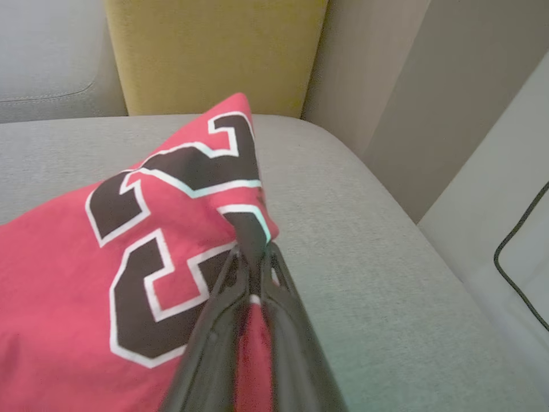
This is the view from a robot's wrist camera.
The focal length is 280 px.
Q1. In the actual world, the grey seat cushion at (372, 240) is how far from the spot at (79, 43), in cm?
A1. 64.6 cm

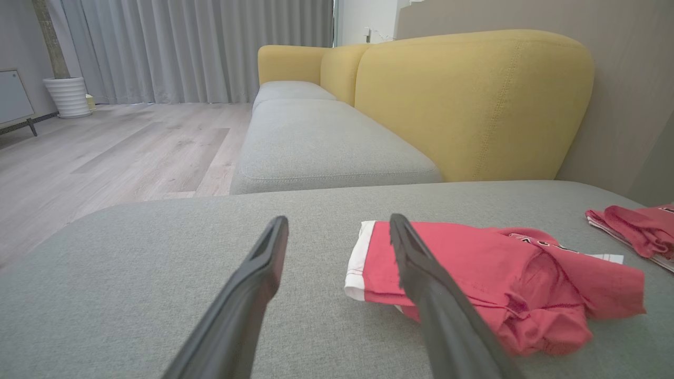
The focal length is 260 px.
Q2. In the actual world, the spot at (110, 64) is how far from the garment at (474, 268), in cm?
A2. 431.6 cm

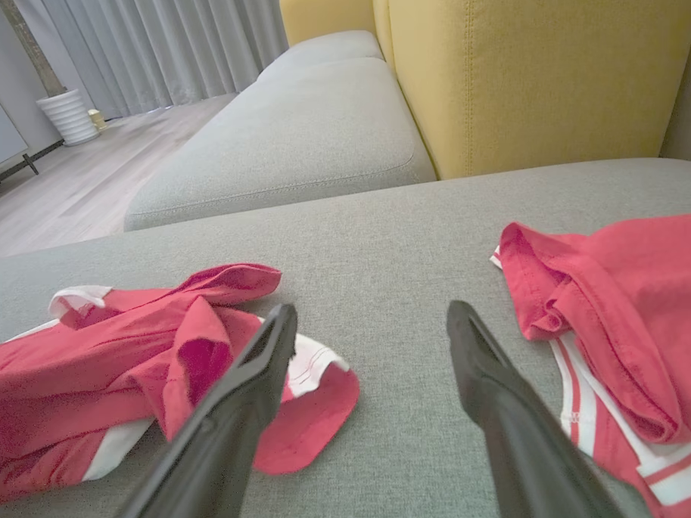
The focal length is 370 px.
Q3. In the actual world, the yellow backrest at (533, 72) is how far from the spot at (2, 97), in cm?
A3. 374.2 cm

